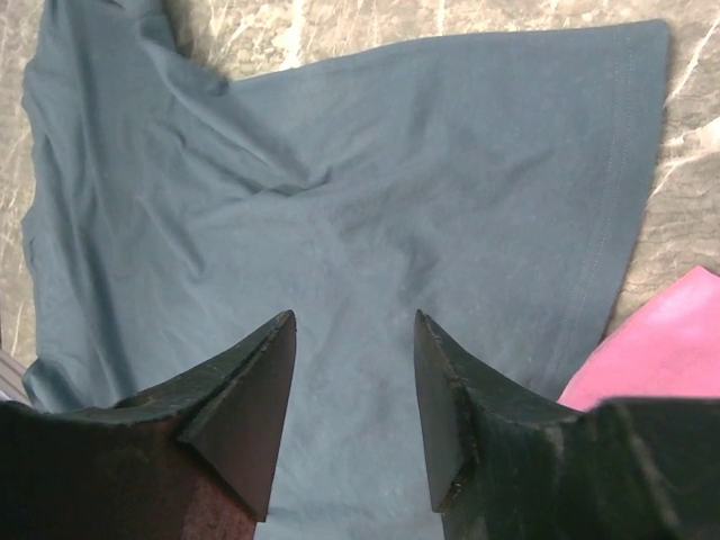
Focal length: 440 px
What's the camera's distance to point (x=279, y=286) (centimeters)?
Answer:
35.8
How far away from the viewer does point (x=236, y=442) sit (centimeters)?
Answer:
8.7
what depth is point (x=663, y=281) at
Measure in centimeters.
Answer:
23.0
Give the depth of point (x=162, y=137) relative to the camera. Measure in centimeters.
Answer:
40.1
Find the distance between point (x=619, y=318) and the camera. Measure in centimeters.
Answer:
24.3
how far apart point (x=279, y=286) and point (x=246, y=421)
Measure in centimeters.
Answer:
26.9
